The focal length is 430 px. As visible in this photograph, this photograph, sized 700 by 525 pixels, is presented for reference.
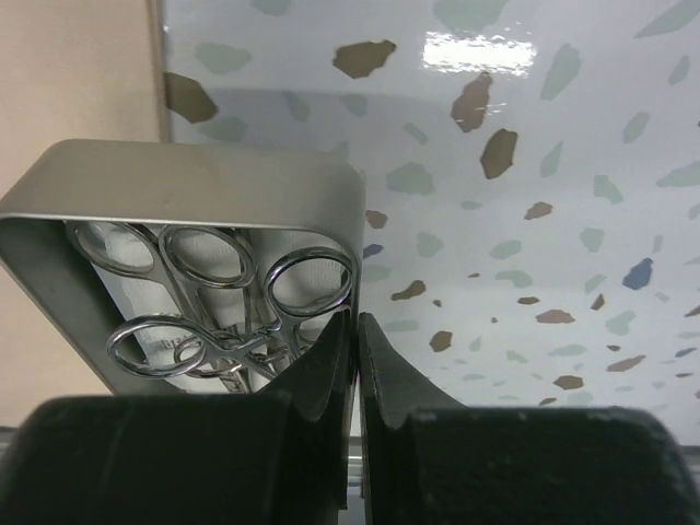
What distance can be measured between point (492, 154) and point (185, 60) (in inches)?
4.30

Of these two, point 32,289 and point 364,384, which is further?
point 32,289

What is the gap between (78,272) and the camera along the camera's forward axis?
12.2cm

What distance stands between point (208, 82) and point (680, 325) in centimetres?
25.6

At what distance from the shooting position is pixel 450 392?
283 millimetres

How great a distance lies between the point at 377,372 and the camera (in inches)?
3.56

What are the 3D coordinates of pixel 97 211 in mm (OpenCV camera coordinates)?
(-55, -12, 90)

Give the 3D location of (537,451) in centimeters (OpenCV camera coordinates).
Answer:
(1.3, 1.3, 3.1)

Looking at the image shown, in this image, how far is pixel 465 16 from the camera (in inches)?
4.93

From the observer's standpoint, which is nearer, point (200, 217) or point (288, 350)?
point (200, 217)

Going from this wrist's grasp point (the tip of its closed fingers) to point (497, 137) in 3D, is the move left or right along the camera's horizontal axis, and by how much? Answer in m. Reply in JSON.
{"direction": "right", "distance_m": 0.051}

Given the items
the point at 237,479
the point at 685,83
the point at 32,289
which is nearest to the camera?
the point at 237,479

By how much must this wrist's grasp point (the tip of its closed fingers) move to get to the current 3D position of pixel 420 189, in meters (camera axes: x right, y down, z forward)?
(0.026, -0.049, 0.020)

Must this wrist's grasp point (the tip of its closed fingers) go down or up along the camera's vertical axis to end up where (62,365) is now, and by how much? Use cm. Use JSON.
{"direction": "down", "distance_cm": 4.2}

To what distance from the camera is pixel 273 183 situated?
99mm

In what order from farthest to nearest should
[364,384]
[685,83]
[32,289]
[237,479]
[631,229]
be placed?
[631,229], [685,83], [32,289], [364,384], [237,479]

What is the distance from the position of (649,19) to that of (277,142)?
0.400ft

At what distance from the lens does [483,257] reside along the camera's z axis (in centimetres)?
19.4

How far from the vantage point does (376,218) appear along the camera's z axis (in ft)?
0.59

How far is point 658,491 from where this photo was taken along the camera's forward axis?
3.0 centimetres

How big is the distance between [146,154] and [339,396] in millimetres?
74

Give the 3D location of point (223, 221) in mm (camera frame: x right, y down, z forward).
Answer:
(-28, -10, 91)

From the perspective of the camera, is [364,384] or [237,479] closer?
[237,479]

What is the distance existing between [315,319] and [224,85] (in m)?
0.08

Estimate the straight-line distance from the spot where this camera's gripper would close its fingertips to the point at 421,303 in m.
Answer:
0.08

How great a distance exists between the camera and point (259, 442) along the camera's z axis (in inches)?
1.26

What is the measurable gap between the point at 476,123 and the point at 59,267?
0.14 metres
